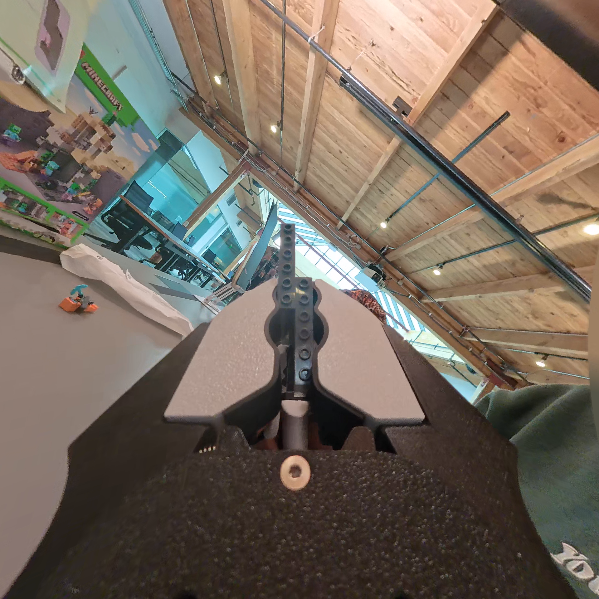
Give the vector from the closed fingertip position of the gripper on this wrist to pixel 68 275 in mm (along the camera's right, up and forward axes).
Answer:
(-350, 28, 239)

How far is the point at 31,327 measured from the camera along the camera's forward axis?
23.8 centimetres

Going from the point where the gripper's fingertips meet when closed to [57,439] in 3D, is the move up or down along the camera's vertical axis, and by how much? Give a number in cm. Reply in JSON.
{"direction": "down", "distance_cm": 10.3}

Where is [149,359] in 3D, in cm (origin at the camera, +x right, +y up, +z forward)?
(-20.5, -8.2, 34.3)

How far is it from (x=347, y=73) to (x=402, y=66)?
564mm

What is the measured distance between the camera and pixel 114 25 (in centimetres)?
359.2

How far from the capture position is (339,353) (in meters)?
0.082

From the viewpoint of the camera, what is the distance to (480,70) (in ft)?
6.754

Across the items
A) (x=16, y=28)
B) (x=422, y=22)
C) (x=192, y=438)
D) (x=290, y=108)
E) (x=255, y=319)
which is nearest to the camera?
(x=192, y=438)

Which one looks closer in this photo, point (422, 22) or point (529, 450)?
point (529, 450)

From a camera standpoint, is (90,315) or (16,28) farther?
(90,315)

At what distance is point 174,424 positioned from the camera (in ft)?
0.199

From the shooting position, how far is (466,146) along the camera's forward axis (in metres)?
2.604

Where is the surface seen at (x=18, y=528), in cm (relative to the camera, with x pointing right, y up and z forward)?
(-13.5, -11.0, 12.1)

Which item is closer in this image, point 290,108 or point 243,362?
point 243,362

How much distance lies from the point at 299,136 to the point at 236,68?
1223 millimetres

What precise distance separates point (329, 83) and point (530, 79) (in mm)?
2076

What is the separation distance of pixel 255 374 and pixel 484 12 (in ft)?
8.787

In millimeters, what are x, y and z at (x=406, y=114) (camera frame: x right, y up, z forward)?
(1074, 1860, 2532)

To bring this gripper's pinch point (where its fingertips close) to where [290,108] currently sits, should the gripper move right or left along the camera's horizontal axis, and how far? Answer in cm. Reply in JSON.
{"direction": "left", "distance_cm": 14.1}

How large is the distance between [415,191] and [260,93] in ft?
9.698

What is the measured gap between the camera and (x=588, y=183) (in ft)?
7.194

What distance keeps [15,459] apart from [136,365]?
170 mm

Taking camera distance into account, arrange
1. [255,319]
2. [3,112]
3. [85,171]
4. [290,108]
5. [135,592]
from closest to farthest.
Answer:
[135,592] < [255,319] < [3,112] < [85,171] < [290,108]

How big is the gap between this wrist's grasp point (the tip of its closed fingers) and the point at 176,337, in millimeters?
426

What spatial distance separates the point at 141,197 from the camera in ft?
11.232

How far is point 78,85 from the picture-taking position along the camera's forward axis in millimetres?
348
